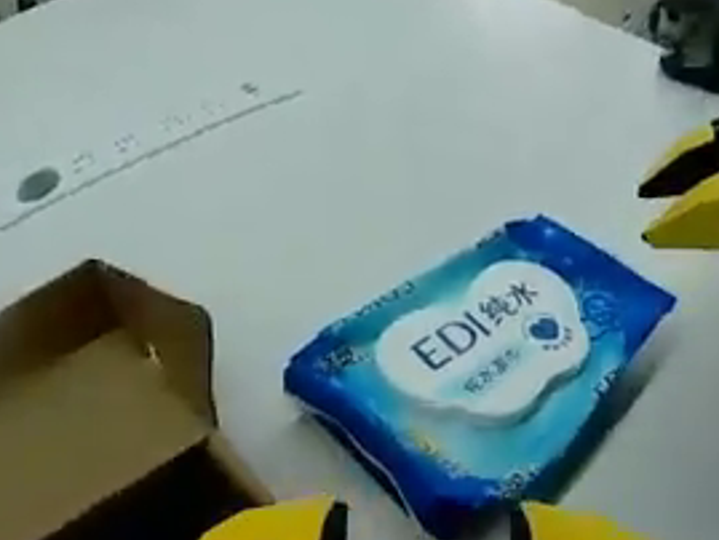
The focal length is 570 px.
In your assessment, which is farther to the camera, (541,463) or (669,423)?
(669,423)

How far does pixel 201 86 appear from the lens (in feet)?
1.68

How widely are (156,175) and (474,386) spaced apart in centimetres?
29.8

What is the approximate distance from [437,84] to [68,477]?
45.7 cm

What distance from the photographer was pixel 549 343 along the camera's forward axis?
25.3cm

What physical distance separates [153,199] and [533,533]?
14.36 inches

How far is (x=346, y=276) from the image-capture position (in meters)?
0.34

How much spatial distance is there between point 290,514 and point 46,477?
4.91 inches

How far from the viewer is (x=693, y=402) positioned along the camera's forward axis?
266 mm

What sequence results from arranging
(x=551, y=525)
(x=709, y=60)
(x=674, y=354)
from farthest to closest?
(x=709, y=60)
(x=674, y=354)
(x=551, y=525)

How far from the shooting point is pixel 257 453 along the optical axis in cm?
25.9

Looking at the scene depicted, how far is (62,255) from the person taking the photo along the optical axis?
354mm

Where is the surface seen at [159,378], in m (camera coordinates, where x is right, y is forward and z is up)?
(-0.082, 0.217, -0.044)

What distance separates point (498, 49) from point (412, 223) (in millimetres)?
318

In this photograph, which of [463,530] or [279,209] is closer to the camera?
[463,530]

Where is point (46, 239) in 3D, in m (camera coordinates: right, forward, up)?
(-0.229, 0.366, 0.019)

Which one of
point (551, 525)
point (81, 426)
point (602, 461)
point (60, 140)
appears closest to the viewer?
point (551, 525)

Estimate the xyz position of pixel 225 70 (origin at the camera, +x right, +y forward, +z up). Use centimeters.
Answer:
(-13.9, 53.5, 19.8)

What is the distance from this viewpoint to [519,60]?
21.93 inches

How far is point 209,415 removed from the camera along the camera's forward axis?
0.568 ft

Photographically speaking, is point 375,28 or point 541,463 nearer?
point 541,463

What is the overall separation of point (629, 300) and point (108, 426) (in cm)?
25.5

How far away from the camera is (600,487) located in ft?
0.78
